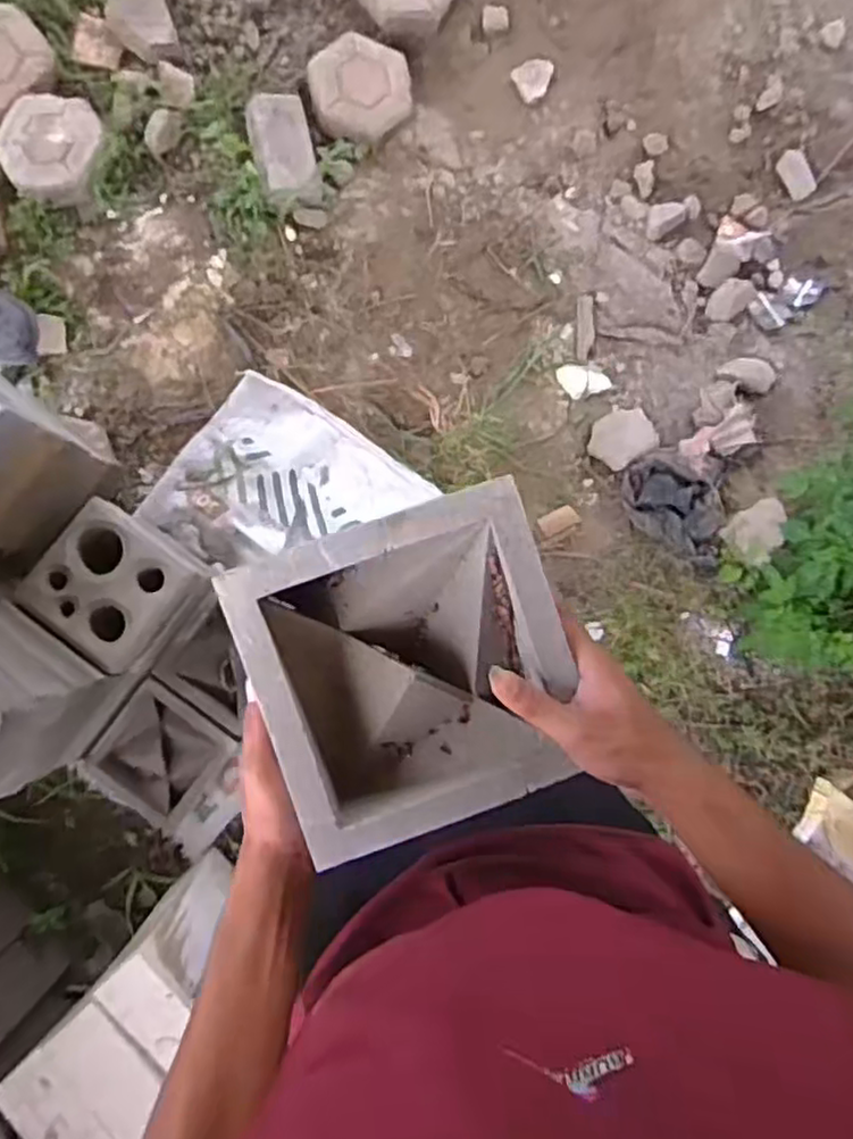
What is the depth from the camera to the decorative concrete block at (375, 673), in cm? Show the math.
Edge pixels: (249, 698), (553, 593)
Actual size parallel to the image plane ≈ 21.3 cm
Size in the image = √((553 − 249)² + (698 − 593)²) = 322 px
Focal length ≈ 790 px
Distance = focal length × actual size / size in the image = 790 × 21.3 / 322 = 52.3 cm
